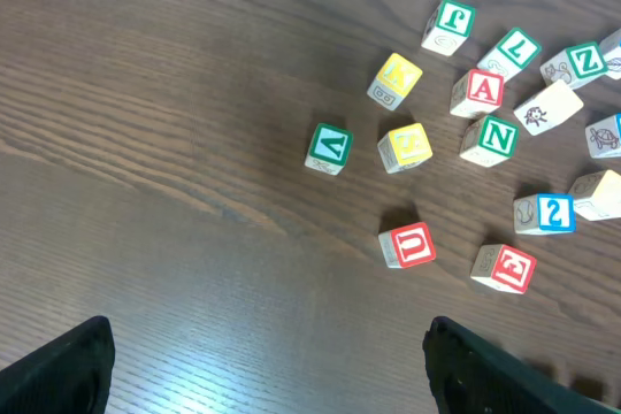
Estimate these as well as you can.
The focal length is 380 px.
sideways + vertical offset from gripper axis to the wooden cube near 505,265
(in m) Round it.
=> right 0.19 m; down 0.10 m
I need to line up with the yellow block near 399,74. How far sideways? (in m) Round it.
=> right 0.11 m
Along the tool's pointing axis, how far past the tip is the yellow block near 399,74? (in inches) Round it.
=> 10 in
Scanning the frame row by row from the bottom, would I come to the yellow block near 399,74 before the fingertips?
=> no
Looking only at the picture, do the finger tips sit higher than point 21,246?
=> no
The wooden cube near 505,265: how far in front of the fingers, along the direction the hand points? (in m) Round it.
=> 0.17 m
